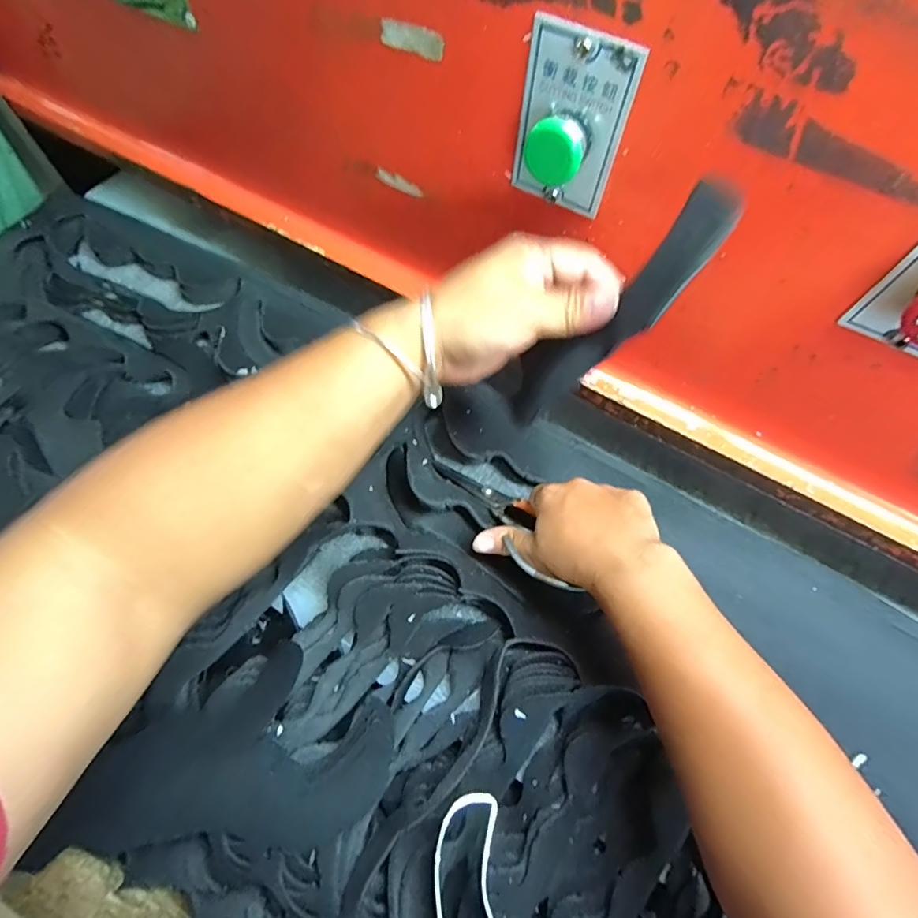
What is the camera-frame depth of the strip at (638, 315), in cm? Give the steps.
Edge pixels: (512, 414), (736, 194)
Real size across the line of sight ≈ 18.6 cm
Size in the image = √((736 - 512)² + (414 - 194)²) = 314 px
Focal length ≈ 480 px
Distance from the camera = focal length × real size / size in the image = 480 × 18.6 / 314 = 28.4 cm
